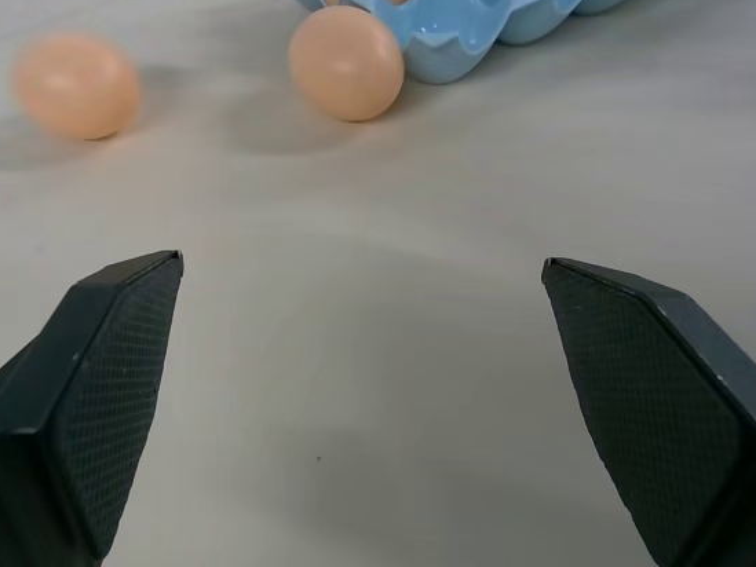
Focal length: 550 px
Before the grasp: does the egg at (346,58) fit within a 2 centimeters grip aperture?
no
